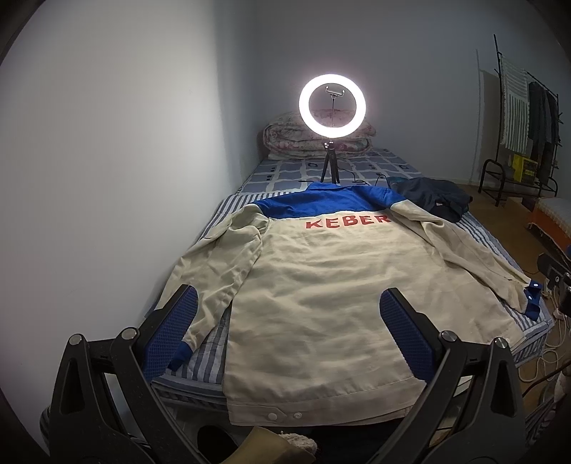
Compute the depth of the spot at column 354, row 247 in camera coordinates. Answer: ~56.1 centimetres.
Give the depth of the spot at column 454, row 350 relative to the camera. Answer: ~5.4 centimetres.
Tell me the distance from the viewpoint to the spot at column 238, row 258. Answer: ~53.0 centimetres.
